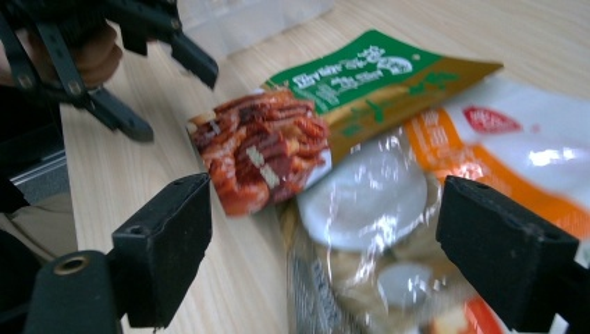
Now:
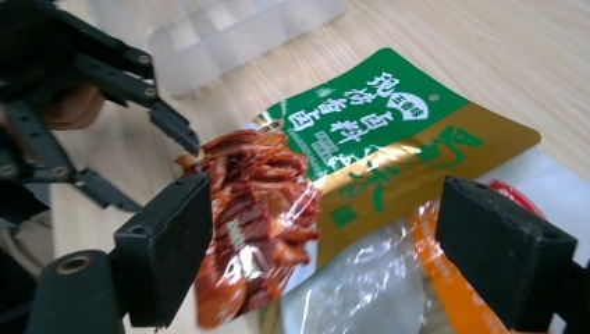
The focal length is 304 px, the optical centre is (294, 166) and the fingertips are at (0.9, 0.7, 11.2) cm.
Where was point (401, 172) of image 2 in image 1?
[395, 102]
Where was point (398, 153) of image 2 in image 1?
[391, 93]
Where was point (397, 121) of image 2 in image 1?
[387, 76]
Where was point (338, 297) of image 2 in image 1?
[353, 187]
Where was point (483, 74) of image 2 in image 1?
[452, 47]
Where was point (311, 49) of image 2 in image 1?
[306, 35]
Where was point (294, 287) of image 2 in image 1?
[313, 183]
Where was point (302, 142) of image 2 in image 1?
[308, 93]
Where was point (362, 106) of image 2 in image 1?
[356, 69]
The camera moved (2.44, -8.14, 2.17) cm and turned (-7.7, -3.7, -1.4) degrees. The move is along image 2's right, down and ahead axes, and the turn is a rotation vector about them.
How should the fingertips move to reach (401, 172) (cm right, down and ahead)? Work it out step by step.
Match in image 1: (395, 102)
Lens distortion: small
Without the rotation = (395, 102) rotated by (7.7, 3.7, 1.4) degrees = (424, 59)
Disparity in y = 59 - 172 = -113 px
Pixels from centre = 59 - 166 = -107 px
Depth = (focal length · move down - pixels from centre · move ahead) / disparity = (304 · (-8.14) - (-107) · 2.17) / (-113) = (-2474.56 - (-232.19)) / (-113) = -2242.37 / (-113) = 19.8 cm
Right of the camera = (x - centre x) · depth / focal length = (401 - 294) · 19.8 / 304 = 7.0 cm
Down from the camera = (y - centre y) · depth / focal length = (172 - 166) · 19.8 / 304 = 0.4 cm
Offset = (right, down, depth) - fingertips = (7.0, 0.4, 19.8) - (0.9, 0.7, 11.2) = (6.1, -0.3, 8.6) cm
Between the fingers? no
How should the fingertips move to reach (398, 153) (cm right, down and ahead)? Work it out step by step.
Match in image 1: (391, 93)
Lens distortion: small
Without the rotation = (391, 93) rotated by (7.7, 3.7, 1.4) degrees = (420, 49)
Disparity in y = 49 - 153 = -104 px
Pixels from centre = 49 - 166 = -117 px
Depth = (focal length · move down - pixels from centre · move ahead) / disparity = (304 · (-8.14) - (-117) · 2.17) / (-104) = (-2474.56 - (-253.89)) / (-104) = -2220.67 / (-104) = 21.4 cm
Right of the camera = (x - centre x) · depth / focal length = (398 - 294) · 21.4 / 304 = 7.3 cm
Down from the camera = (y - centre y) · depth / focal length = (153 - 166) · 21.4 / 304 = -0.9 cm
Offset = (right, down, depth) - fingertips = (7.3, -0.9, 21.4) - (0.9, 0.7, 11.2) = (6.4, -1.6, 10.2) cm
Between the fingers? no
